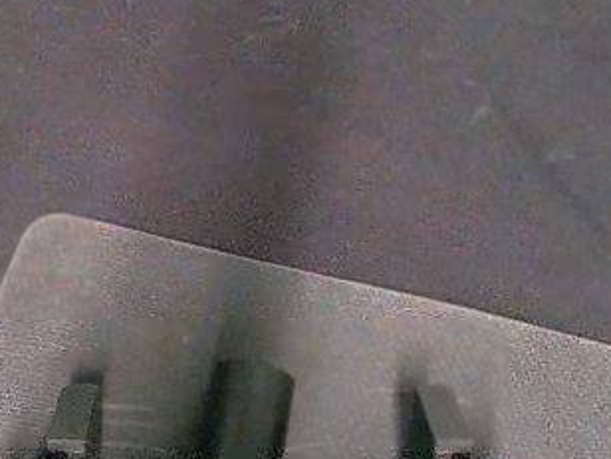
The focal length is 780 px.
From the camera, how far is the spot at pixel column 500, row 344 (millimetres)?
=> It's about 208 mm away.
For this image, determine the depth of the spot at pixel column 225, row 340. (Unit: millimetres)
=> Estimated at 198 mm.
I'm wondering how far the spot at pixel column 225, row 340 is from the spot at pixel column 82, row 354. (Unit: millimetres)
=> I get 35 mm.
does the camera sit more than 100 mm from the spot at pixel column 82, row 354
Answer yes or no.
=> Yes.
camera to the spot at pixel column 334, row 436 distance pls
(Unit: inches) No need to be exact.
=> Its depth is about 8 in.
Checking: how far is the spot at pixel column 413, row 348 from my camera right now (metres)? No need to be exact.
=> About 0.20 m from the camera.
